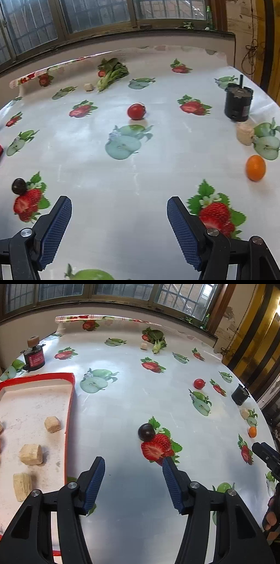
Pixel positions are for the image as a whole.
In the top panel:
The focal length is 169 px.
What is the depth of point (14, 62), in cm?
135.5
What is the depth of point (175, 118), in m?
0.31
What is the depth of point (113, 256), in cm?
16.2
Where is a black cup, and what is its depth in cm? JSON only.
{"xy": [238, 104], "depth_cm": 25.3}
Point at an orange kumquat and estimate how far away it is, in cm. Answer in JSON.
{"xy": [255, 168], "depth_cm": 17.1}
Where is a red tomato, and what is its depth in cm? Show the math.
Pixel: (136, 111)
Edges: (126, 111), (146, 111)
Size in pixels = 146 − 126 = 20 px
Physical size ≈ 3.8 cm
Distance = focal length × physical size ÷ size in pixels = 169 × 3.8 ÷ 20 = 32.1 cm
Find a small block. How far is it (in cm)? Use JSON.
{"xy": [89, 86], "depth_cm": 48.1}
